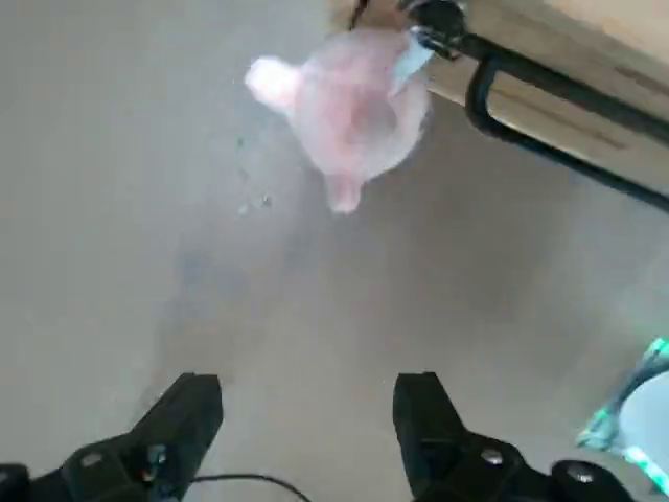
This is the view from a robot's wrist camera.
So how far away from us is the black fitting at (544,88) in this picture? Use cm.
20 cm
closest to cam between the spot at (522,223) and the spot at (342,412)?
the spot at (522,223)
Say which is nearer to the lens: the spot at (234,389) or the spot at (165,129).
the spot at (165,129)
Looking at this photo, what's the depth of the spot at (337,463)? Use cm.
61 cm
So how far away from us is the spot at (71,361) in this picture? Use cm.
53 cm
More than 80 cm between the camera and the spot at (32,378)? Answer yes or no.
no
